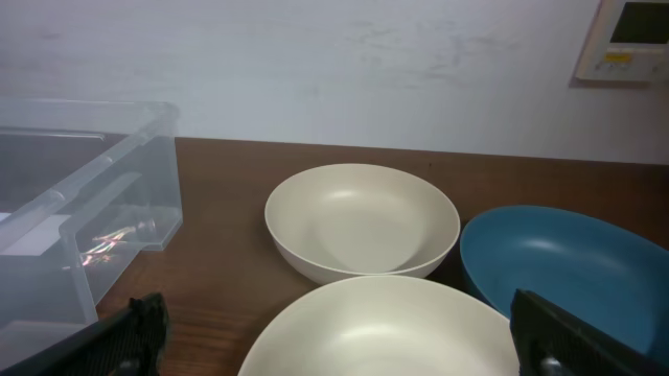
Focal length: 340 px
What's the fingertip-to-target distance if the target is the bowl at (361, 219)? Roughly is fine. Around 33 cm to the bowl at (361, 219).
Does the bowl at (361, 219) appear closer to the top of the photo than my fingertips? Yes.
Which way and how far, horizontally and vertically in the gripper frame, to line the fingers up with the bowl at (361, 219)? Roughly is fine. Move the gripper 3 cm right and 14 cm down.
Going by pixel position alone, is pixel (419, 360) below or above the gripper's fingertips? In the photo, pixel (419, 360) is below the gripper's fingertips.
